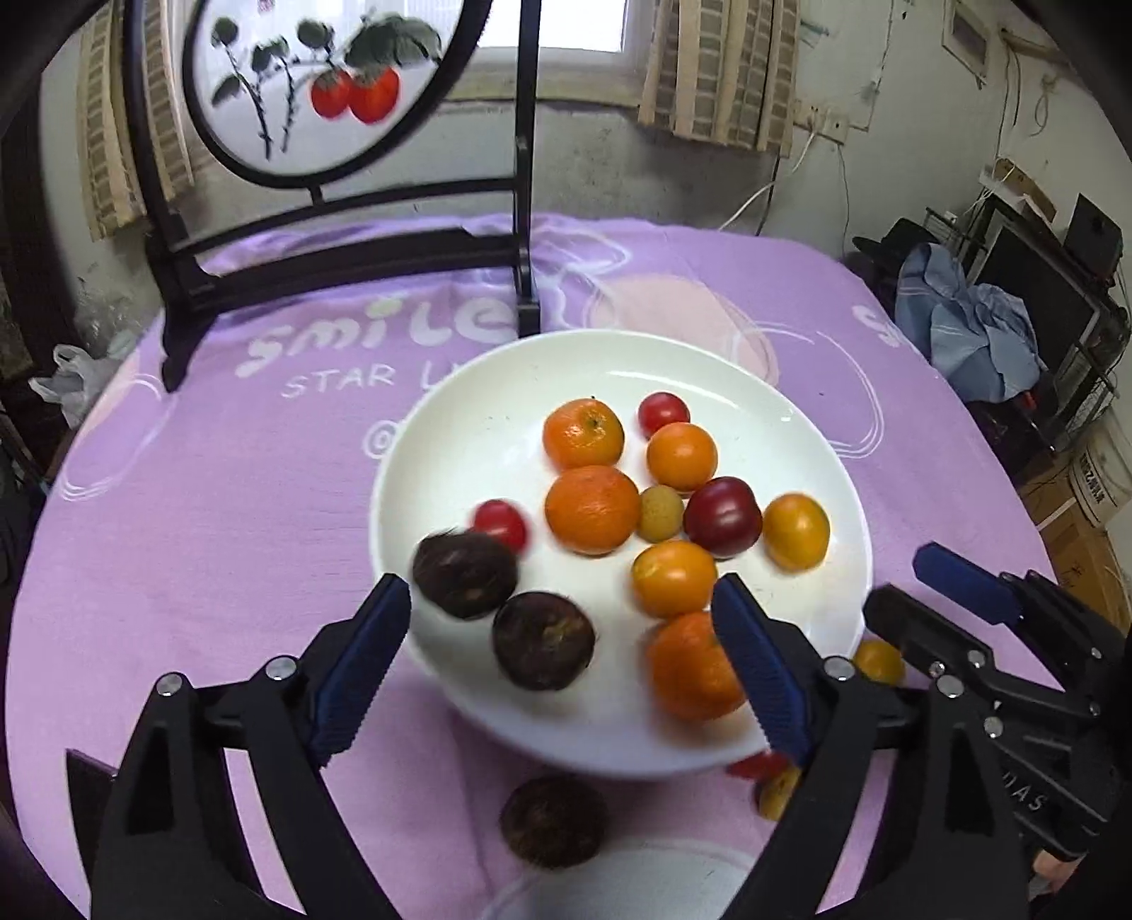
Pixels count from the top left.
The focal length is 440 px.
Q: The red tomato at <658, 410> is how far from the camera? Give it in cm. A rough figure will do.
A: About 24 cm from the camera.
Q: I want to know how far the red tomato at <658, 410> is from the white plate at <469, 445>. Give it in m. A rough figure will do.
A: Best guess: 0.11 m.
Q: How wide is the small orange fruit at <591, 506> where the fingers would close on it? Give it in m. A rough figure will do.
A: About 0.04 m, judging by the image.
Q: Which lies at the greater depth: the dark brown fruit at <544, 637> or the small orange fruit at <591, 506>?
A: My answer is the small orange fruit.
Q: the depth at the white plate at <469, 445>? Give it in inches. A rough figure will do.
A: Maybe 9 in.
